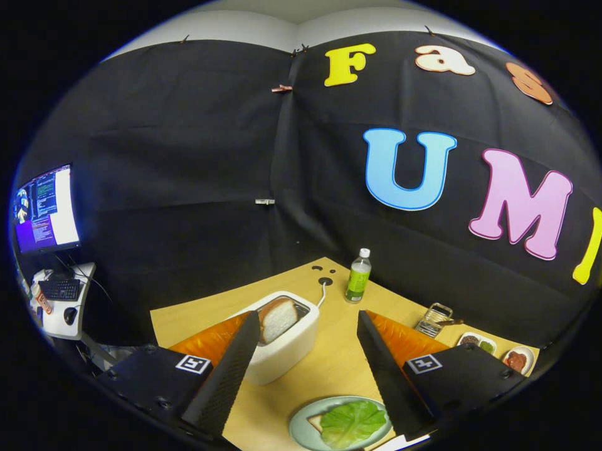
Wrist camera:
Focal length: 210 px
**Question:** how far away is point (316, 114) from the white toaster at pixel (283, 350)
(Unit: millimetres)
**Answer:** about 1000 millimeters

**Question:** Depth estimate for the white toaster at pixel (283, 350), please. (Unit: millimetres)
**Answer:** about 280 millimeters

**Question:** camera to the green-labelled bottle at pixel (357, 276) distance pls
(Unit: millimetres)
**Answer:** about 586 millimeters

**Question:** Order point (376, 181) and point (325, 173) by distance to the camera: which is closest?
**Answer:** point (376, 181)

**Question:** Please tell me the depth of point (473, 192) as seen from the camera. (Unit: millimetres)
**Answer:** about 438 millimeters

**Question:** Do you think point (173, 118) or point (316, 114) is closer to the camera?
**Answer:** point (173, 118)

